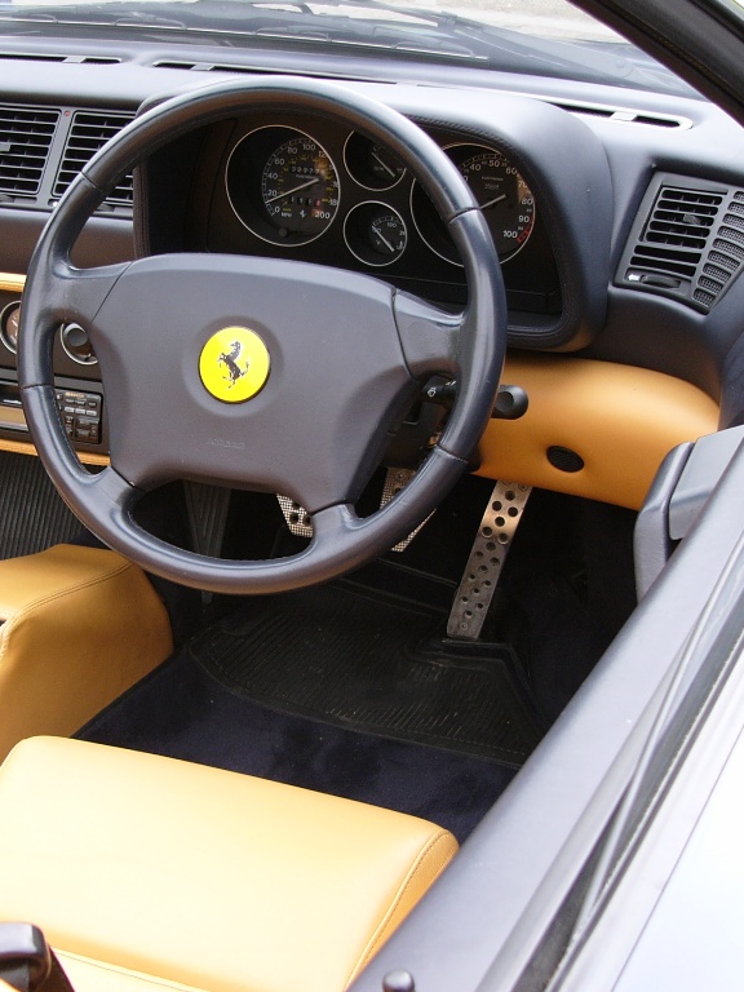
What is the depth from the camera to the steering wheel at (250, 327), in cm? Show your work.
Opposite edges: (260, 78), (260, 593)
True size across the line of sight ≈ 38.1 cm
Apparent size = 593 - 78 = 515 px
Focal length ≈ 1910 px
Depth = focal length × true size / apparent size = 1910 × 38.1 / 515 = 141.3 cm
